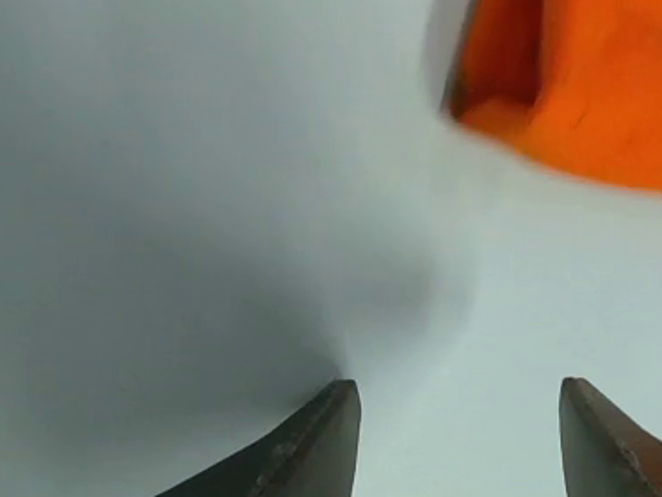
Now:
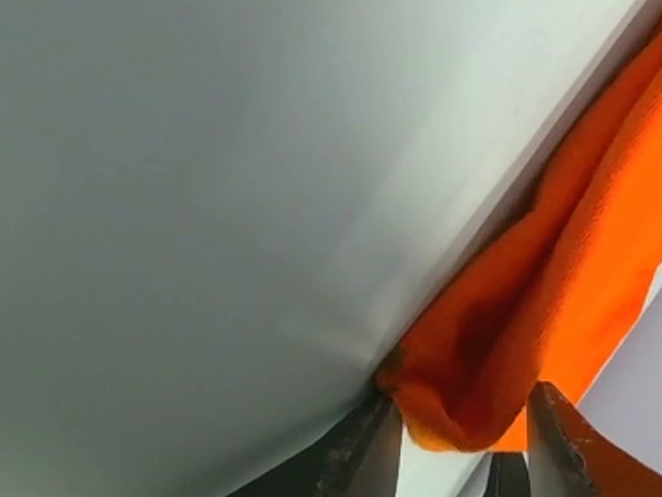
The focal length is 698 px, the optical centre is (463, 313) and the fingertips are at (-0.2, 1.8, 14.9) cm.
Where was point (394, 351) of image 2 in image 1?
[456, 77]
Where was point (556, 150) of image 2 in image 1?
out of view
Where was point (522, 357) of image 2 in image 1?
[554, 16]
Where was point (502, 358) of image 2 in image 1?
[544, 28]
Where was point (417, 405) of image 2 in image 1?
[503, 118]
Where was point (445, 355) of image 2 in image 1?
[496, 61]
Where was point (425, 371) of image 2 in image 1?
[491, 86]
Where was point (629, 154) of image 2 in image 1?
out of view
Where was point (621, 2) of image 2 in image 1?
out of view
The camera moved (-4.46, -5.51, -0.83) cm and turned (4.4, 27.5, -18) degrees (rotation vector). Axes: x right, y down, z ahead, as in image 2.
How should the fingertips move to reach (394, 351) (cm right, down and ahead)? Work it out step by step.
Match in image 1: (456, 77)
Lens distortion: small
Without the rotation = (456, 77) rotated by (-4.4, -27.5, 18) degrees = (178, 69)
Disparity in y = 69 − 351 = -282 px
Pixels from centre = 69 − 313 = -244 px
Depth = (focal length × move down − pixels from centre × move ahead) / disparity = (698 × (-5.51) − (-244) × (-0.83)) / (-282) = (-3845.98 − 202.52) / (-282) = -4048.5 / (-282) = 14.4 cm
Right of the camera = (x − centre x) × depth / focal length = (394 − 463) × 14.4 / 698 = -1.4 cm
Down from the camera = (y − centre y) × depth / focal length = (351 − 313) × 14.4 / 698 = 0.8 cm
Offset = (right, down, depth) − fingertips = (-1.4, 0.8, 14.4) − (-0.2, 1.8, 14.9) = (-1.2, -1.0, -0.5) cm
Would closing now pinch that exact spot? maybe
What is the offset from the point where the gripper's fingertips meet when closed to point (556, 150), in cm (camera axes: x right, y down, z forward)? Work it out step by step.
Match in image 1: out of view, so can't triangulate
Estimated depth ≈ 15.3 cm
Right of the camera = (x − centre x) × depth / focal length = (556 − 463) × 15.3 / 698 = 2.0 cm
Down from the camera = (y − centre y) × depth / focal length = (150 − 313) × 15.3 / 698 = -3.6 cm
Offset = (right, down, depth) − fingertips = (2.0, -3.6, 15.3) − (-0.2, 1.8, 14.9) = (2.2, -5.4, 0.4) cm
Would closing now pinch that exact spot? no
